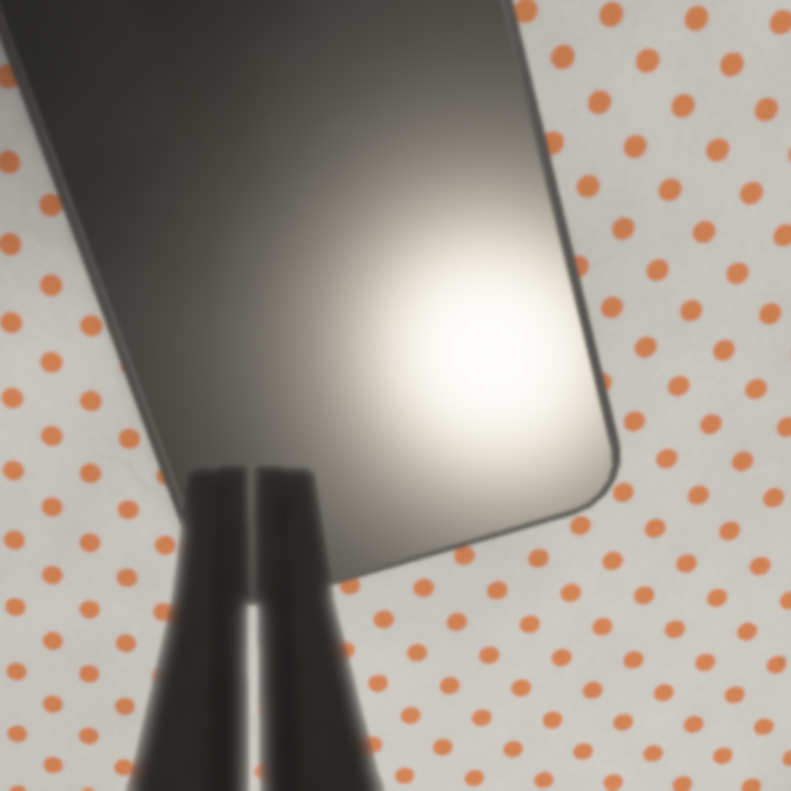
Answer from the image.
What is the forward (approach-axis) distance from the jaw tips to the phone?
It's 8.9 cm.

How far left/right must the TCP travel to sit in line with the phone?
Looks like 1.0 cm right.

